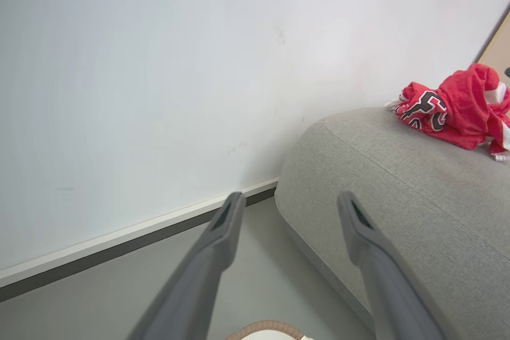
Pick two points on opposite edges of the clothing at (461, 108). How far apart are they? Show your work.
Real size: about 13.0 cm
Edges: (449, 142), (478, 64)
Size in the image = sqrt((478 - 449)^2 + (142 - 64)^2) = 83 px
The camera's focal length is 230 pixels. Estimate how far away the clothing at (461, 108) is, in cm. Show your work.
Distance from the camera = focal length * real size / size in the image = 230 * 13.0 / 83 = 36.0 cm
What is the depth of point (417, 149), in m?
0.381
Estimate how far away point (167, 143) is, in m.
0.401
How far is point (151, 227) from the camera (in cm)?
47.6
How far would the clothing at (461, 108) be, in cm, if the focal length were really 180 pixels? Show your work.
Distance from the camera = focal length * real size / size in the image = 180 * 13.0 / 83 = 28.2 cm
